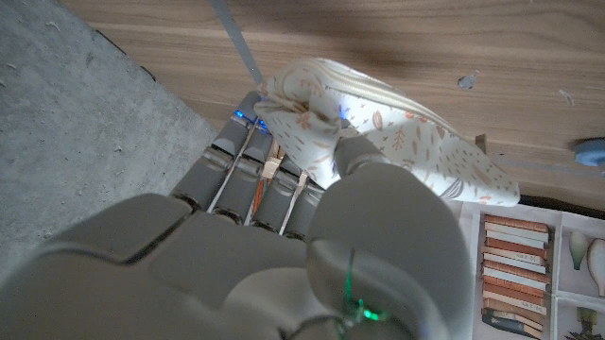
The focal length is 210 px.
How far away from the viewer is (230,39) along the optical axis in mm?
256

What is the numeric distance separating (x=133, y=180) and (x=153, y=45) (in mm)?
232

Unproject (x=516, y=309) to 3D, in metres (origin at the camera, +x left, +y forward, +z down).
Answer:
(-0.541, 0.520, 0.308)

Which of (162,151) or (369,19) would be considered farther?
(162,151)

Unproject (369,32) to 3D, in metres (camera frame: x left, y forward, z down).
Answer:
(-0.070, 0.206, -0.130)

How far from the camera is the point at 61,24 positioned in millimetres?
267

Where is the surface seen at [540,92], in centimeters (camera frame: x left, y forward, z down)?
(-26.5, 23.0, -8.4)

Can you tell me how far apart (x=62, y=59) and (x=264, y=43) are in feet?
0.87

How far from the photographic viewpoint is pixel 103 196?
13.81 inches

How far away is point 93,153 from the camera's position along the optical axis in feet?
1.06

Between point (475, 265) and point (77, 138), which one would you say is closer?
point (77, 138)

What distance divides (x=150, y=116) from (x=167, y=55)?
0.477 ft

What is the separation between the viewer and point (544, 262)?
0.52 meters

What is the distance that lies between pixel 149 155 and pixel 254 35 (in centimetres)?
32.8

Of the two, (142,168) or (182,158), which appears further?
(182,158)

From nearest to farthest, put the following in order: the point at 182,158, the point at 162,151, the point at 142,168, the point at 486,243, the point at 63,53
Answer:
the point at 63,53 → the point at 142,168 → the point at 162,151 → the point at 182,158 → the point at 486,243

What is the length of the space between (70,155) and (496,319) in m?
0.93

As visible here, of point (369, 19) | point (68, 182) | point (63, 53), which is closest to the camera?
point (369, 19)

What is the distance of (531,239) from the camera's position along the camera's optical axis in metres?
0.54

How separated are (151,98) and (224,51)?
22.4cm

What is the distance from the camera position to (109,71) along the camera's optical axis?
0.33m

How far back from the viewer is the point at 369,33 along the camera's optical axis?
20.7 cm

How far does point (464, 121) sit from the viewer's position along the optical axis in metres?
0.31
